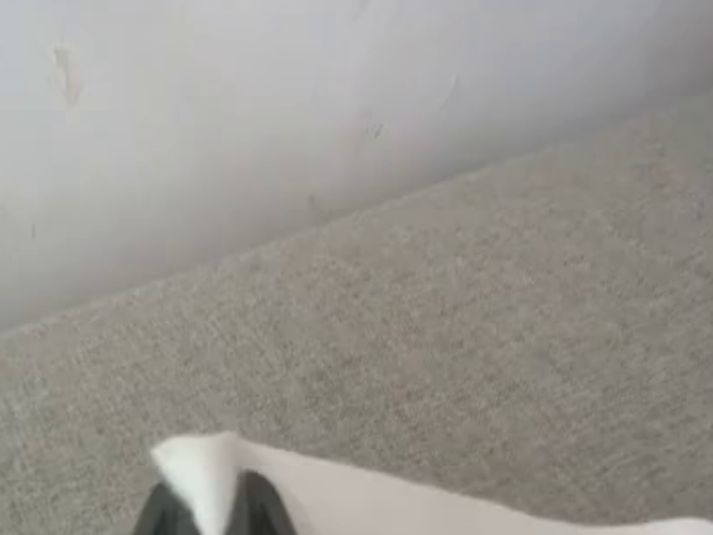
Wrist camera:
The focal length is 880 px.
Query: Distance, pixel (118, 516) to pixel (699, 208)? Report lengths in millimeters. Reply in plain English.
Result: The straight-line distance between pixel (118, 516) and pixel (699, 208) is 181 mm.
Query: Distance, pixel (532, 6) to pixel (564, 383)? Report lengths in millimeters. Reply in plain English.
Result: The straight-line distance between pixel (532, 6) and pixel (564, 383) is 185 mm.
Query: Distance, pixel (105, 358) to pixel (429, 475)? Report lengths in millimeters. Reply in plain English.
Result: The straight-line distance between pixel (105, 358) and pixel (429, 475) is 85 mm.
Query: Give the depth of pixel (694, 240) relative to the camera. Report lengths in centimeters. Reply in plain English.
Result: The camera sees pixel (694, 240) at a depth of 25.2 cm.
